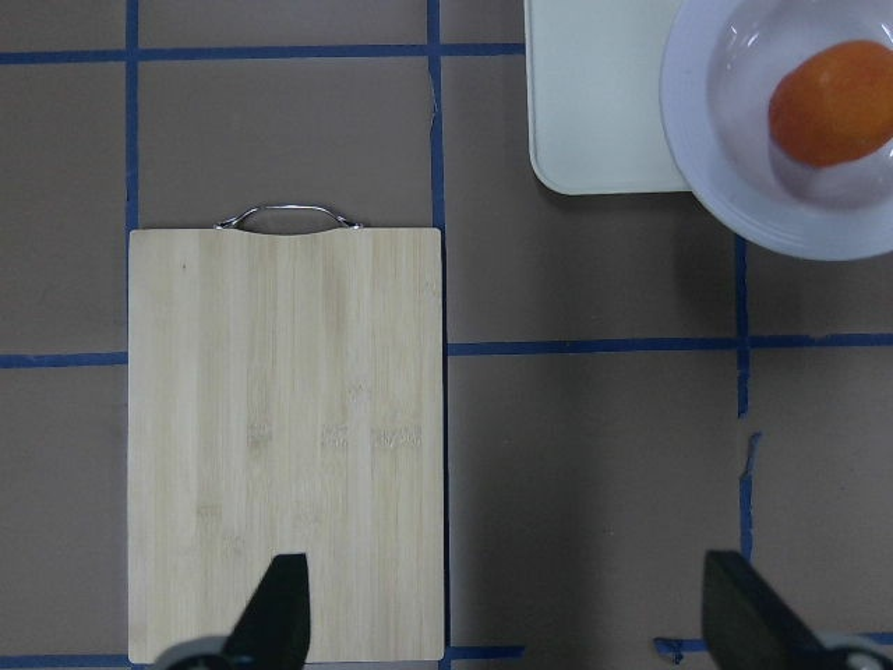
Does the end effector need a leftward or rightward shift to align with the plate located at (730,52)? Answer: right
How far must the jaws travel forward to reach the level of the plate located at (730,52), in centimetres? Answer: 30 cm
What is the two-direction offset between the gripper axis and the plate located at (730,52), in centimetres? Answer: right 17 cm, then up 22 cm
